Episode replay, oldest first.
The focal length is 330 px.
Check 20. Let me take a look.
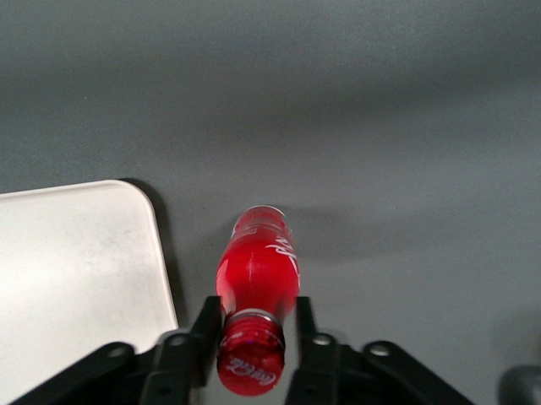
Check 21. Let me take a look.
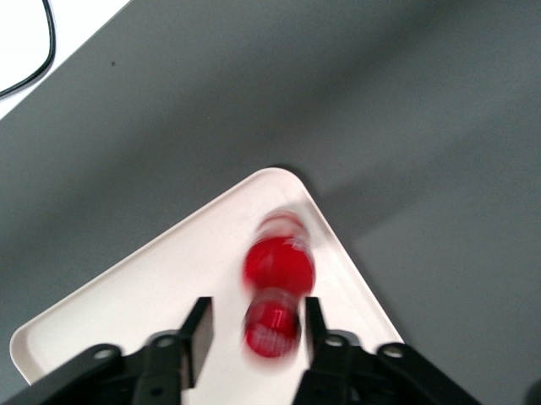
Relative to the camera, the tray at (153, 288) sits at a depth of 338 mm.
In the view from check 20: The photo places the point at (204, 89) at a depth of 271 mm.
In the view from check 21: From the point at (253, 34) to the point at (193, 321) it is 270 mm.
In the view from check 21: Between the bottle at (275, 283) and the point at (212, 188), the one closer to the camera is the bottle at (275, 283).
